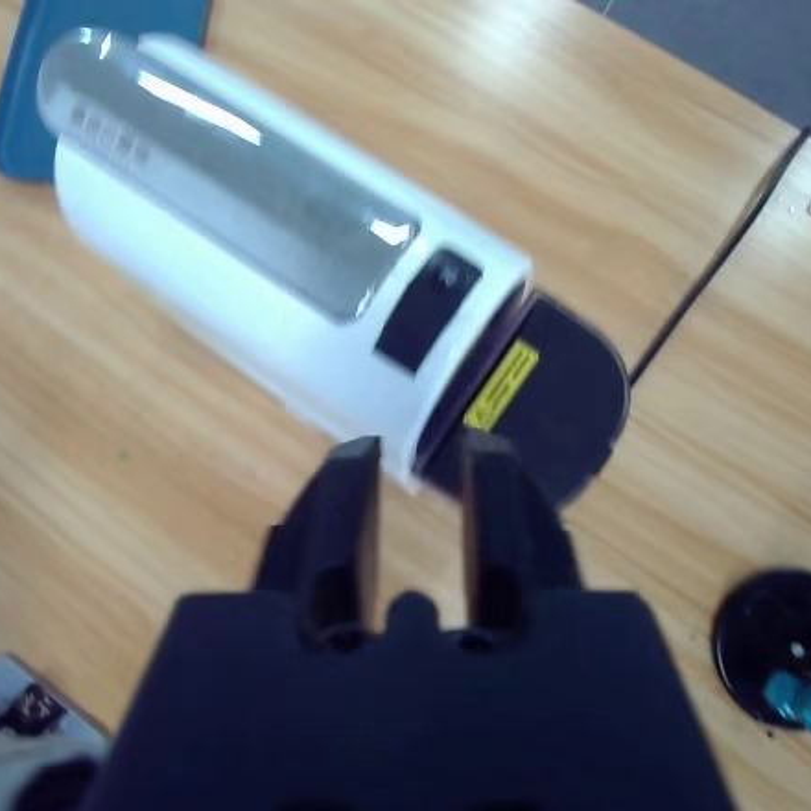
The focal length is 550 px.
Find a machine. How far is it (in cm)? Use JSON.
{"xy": [277, 242], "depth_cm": 20.9}
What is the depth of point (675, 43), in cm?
125.0
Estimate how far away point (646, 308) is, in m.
0.424
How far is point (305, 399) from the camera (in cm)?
26.4
